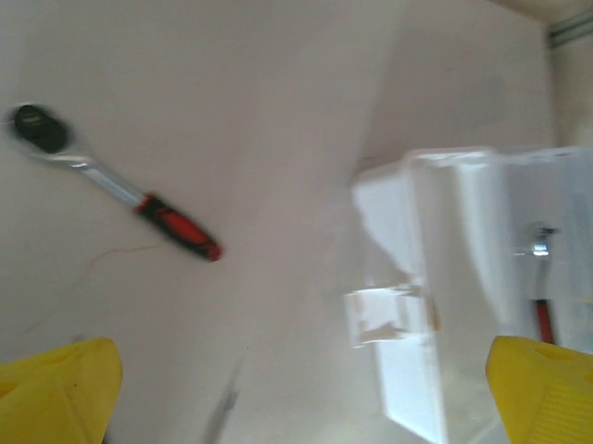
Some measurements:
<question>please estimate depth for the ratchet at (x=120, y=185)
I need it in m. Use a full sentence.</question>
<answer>The camera sees the ratchet at (x=120, y=185) at a depth of 0.238 m.</answer>
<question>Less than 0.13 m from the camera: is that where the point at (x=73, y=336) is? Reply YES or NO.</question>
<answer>NO.</answer>
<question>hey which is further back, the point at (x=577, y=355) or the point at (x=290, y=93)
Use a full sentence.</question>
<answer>Between the point at (x=577, y=355) and the point at (x=290, y=93), the more distant from the lens is the point at (x=290, y=93).</answer>
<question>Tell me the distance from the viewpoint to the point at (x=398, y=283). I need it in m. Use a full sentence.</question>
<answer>Measured from the camera, the point at (x=398, y=283) is 0.312 m away.</answer>
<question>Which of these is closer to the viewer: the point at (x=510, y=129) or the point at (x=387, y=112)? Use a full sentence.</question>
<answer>Between the point at (x=510, y=129) and the point at (x=387, y=112), the one more in the foreground is the point at (x=387, y=112).</answer>
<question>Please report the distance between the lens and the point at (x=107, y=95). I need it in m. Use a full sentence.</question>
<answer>The point at (x=107, y=95) sits 0.238 m from the camera.</answer>
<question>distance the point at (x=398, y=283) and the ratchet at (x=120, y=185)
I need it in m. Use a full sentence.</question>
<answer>Measured in 3D, the distance from the point at (x=398, y=283) to the ratchet at (x=120, y=185) is 0.229 m.</answer>
